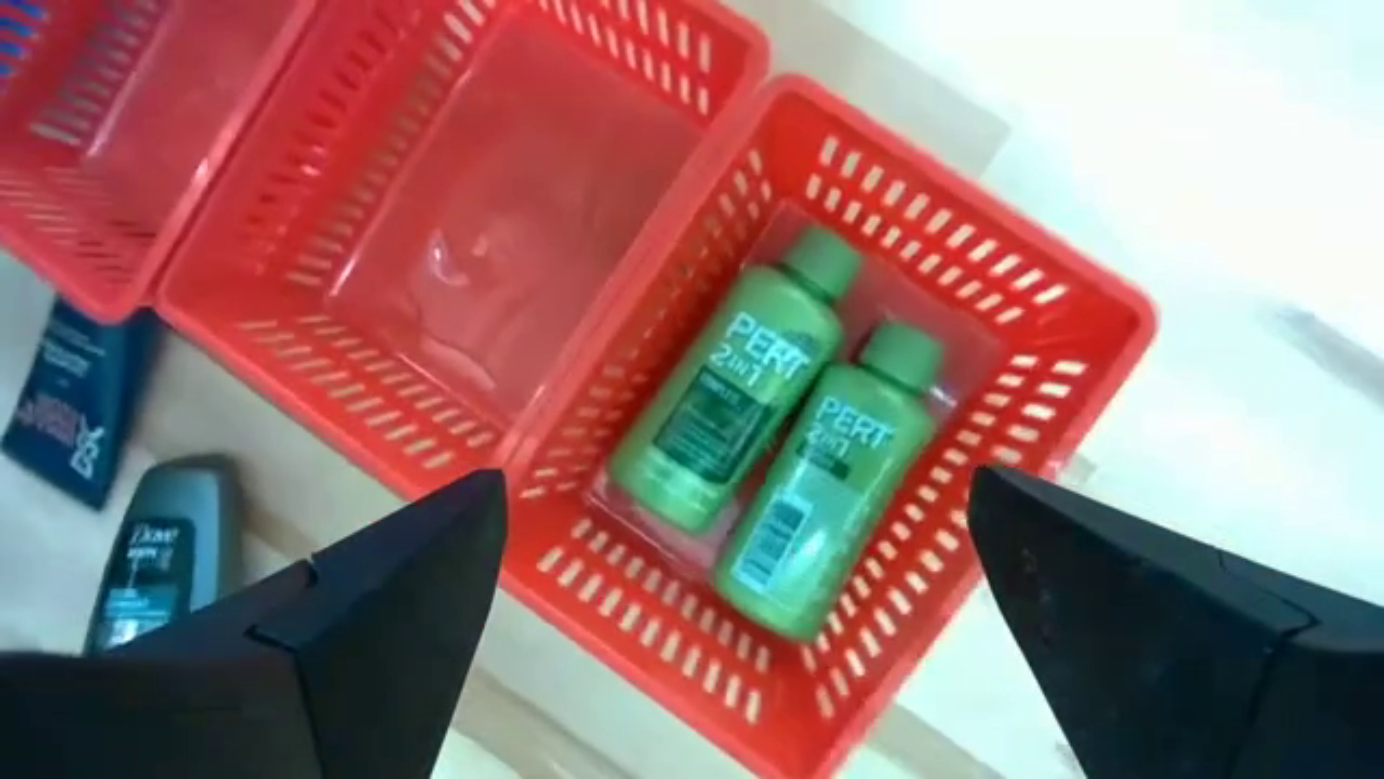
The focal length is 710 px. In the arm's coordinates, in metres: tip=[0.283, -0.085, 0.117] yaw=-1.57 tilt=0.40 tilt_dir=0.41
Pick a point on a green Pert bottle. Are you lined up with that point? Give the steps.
Green Pert bottle: at (688, 451)
Going straight down, the gripper lands at: (780, 452)
Error right in the picture ≈ -0.026 m
Error up in the picture ≈ 0.001 m
Picture right, in the arm's axes = (cos(yaw), sin(yaw)) = (cos(-1.57), sin(-1.57)) = (0.001, -1.000)
Picture up, in the arm's axes = (-sin(yaw), cos(yaw)) = (1.000, 0.001)
Move = error right × picture right + error up × picture up = -0.026 × (0.001, -1.000) + 0.001 × (1.000, 0.001) = (0.001, 0.026) m
Target = tip + move = (0.283, -0.085) + (0.001, 0.026) = (0.284, -0.059) m
Distance to move = √(0.001² + 0.026²) = 0.026 m
Lined up (within 0.02 m)? 0.026 ≥ 0.02, so no
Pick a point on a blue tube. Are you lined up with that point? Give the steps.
Blue tube: at (89, 375)
Going straight down, the gripper lands at: (780, 452)
Error right in the picture ≈ -0.239 m
Error up in the picture ≈ 0.022 m
Picture right, in the arm's axes = (cos(yaw), sin(yaw)) = (cos(-1.57), sin(-1.57)) = (0.001, -1.000)
Picture up, in the arm's axes = (-sin(yaw), cos(yaw)) = (1.000, 0.001)
Move = error right × picture right + error up × picture up = -0.239 × (0.001, -1.000) + 0.022 × (1.000, 0.001) = (0.022, 0.239) m
Target = tip + move = (0.283, -0.085) + (0.022, 0.239) = (0.305, 0.154) m
Distance to move = √(0.022² + 0.239²) = 0.240 m
Lined up (within 0.02 m)? 0.240 ≥ 0.02, so no
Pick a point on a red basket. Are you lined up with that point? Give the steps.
Red basket: at (781, 700)
Going straight down, the gripper lands at: (780, 452)
Error right in the picture ≈ 0.001 m
Error up in the picture ≈ -0.072 m
Picture right, in the arm's axes = (cos(yaw), sin(yaw)) = (cos(-1.57), sin(-1.57)) = (0.001, -1.000)
Picture up, in the arm's axes = (-sin(yaw), cos(yaw)) = (1.000, 0.001)
Move = error right × picture right + error up × picture up = 0.001 × (0.001, -1.000) + (-0.072) × (1.000, 0.001) = (-0.072, -0.001) m
Target = tip + move = (0.283, -0.085) + (-0.072, -0.001) = (0.211, -0.086) m
Distance to move = √((-0.072)² + (-0.001)²) = 0.072 m
Lined up (within 0.02 m)? 0.072 ≥ 0.02, so no
